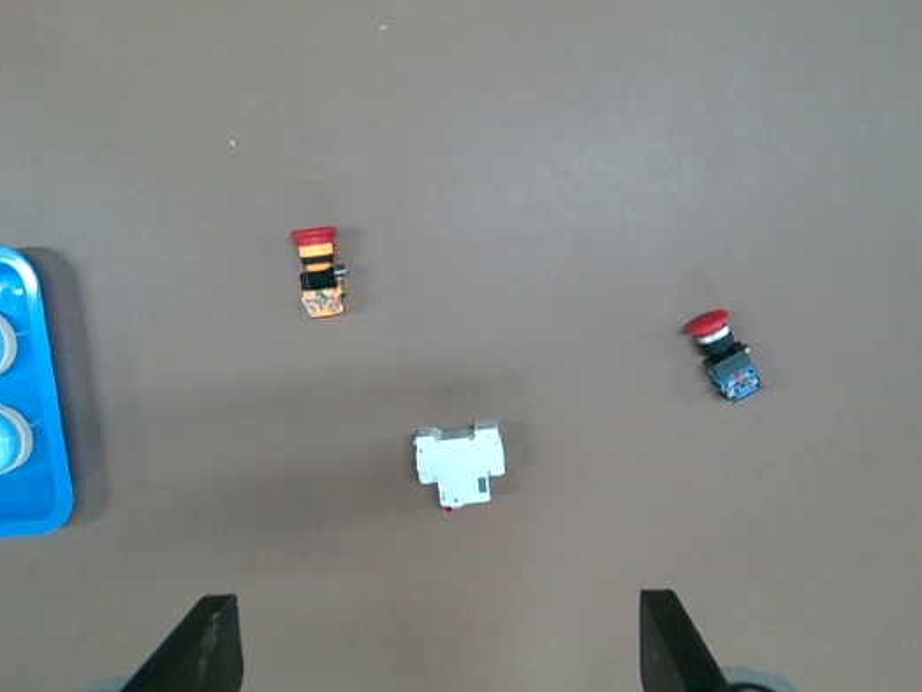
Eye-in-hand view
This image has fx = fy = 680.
> What distance along the pointing axis separates the jaws from the white block seen at x=465, y=462, in millimetres?
433
> Hey, is the hand aimed at the white block seen at x=465, y=462 to within about 40 mm? Write 1 for yes and 0 for no.
0
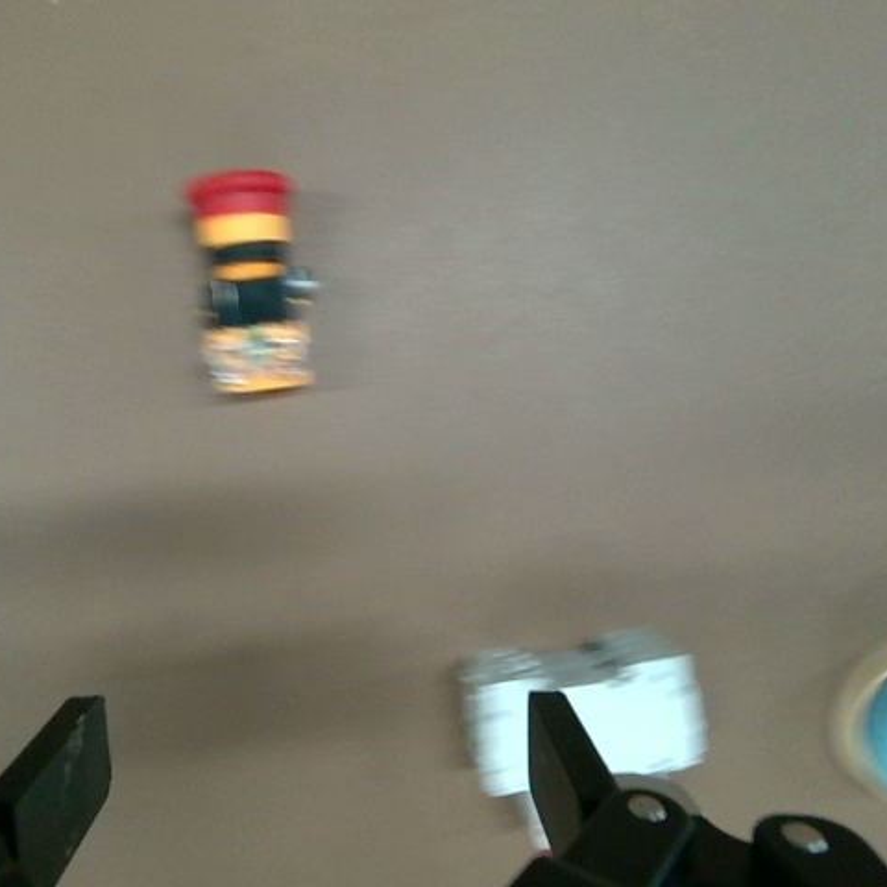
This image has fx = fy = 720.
> What distance along the pointing axis separates the jaws from the red-capped button seen at x=246, y=278, in millimetres?
103
